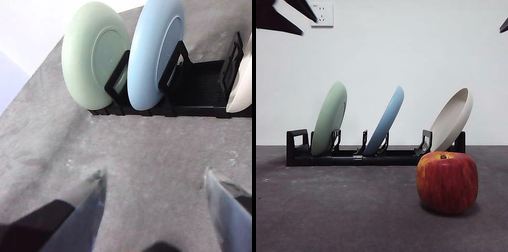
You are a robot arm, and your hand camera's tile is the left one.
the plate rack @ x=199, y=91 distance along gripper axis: 34 centimetres
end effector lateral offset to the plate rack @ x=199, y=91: Right 8 centimetres
